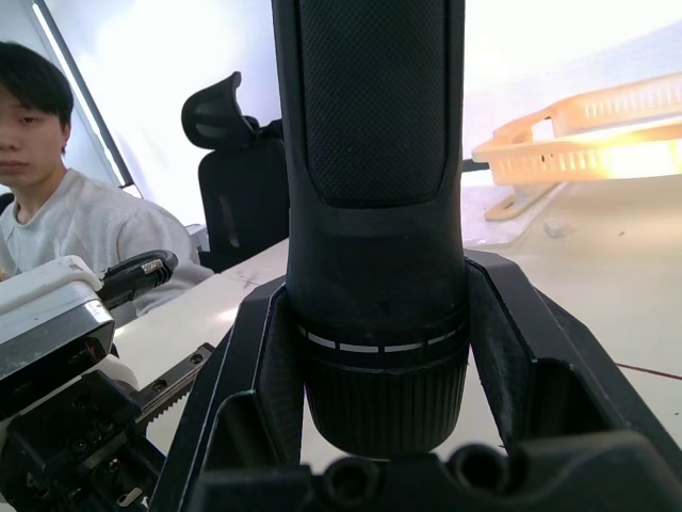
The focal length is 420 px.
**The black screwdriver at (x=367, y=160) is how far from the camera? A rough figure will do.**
68 mm, roughly.

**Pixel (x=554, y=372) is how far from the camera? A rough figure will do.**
60 mm, roughly.

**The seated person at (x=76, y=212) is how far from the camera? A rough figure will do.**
837 mm, roughly.

